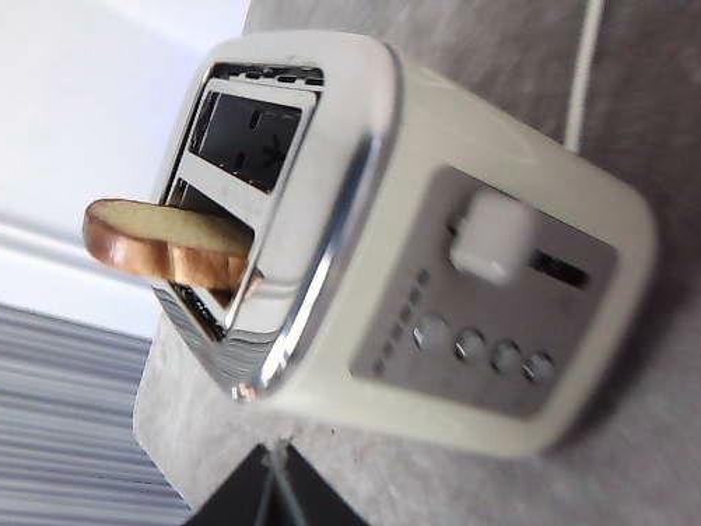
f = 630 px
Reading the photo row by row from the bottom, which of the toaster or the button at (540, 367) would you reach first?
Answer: the button
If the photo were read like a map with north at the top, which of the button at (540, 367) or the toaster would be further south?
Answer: the button
